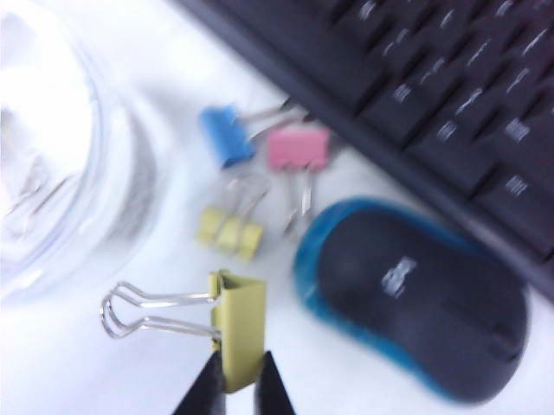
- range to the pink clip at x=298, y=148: 0.171 m
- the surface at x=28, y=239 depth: 0.163 m
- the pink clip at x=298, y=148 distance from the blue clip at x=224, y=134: 0.032 m
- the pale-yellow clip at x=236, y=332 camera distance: 0.095 m
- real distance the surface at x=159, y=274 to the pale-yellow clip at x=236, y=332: 0.081 m
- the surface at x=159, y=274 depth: 0.165 m
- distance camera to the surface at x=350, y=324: 0.139 m
